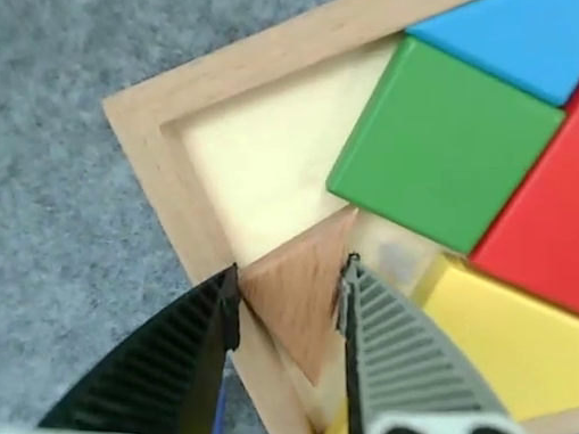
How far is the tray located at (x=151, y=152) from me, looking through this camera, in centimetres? Around 11.2 centimetres
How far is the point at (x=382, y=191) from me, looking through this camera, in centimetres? Around 11.3 centimetres
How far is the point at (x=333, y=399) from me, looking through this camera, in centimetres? Around 14.4 centimetres
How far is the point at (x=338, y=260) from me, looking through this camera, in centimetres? Around 12.0 centimetres
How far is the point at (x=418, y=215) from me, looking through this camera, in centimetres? Around 11.5 centimetres
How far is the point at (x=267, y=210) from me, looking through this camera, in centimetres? Around 12.3 centimetres
